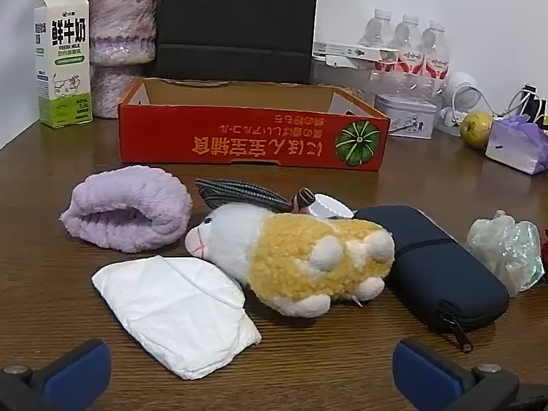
To approach the white folded cloth at (180, 312), should a gripper at the image's centre head left or right in the picture?
Left
Which side of the image centre has room free of the purple fluffy roll, left or right?
Right
If the white folded cloth at (180, 312) were nudged toward the picture's centre line, which way would it travel, left or right?
Right
